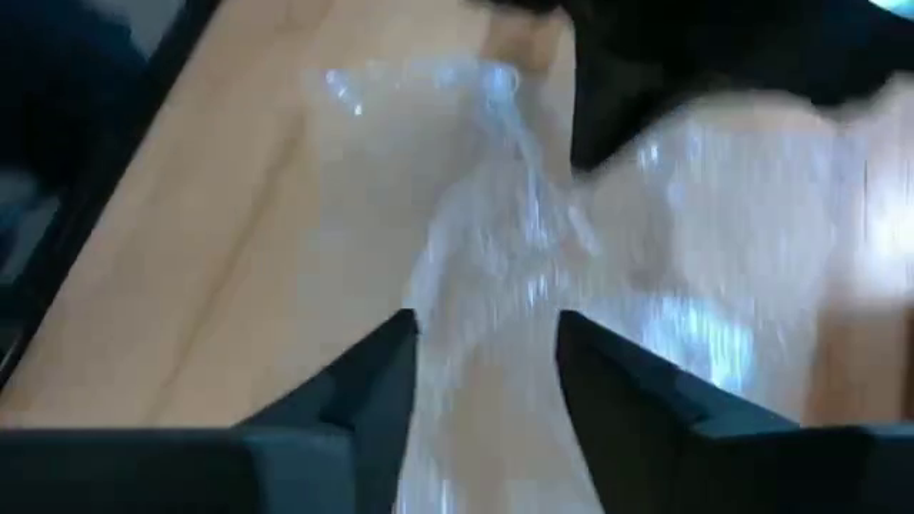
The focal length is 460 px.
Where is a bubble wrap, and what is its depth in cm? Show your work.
Pixel: (680, 244)
Opposite edges: (304, 282), (821, 297)
Apparent size = sqrt((821 - 304)^2 + (297 - 282)^2) = 517 px
Physical size: about 26.7 cm
Distance from the camera = focal length * physical size / apparent size = 460 * 26.7 / 517 = 23.8 cm
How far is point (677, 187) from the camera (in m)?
0.24
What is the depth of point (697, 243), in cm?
24.1
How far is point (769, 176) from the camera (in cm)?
25.1
